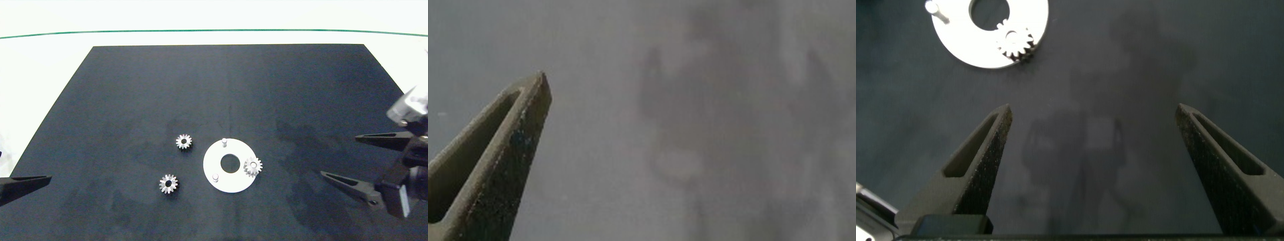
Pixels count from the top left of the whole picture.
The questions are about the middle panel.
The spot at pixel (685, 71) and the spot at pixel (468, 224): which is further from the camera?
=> That's the spot at pixel (685, 71).
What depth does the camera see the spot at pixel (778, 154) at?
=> Roughly 0.325 meters from the viewpoint.
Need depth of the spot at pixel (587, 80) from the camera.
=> Its depth is about 0.336 meters.
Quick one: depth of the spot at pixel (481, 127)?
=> Its depth is about 0.103 meters.
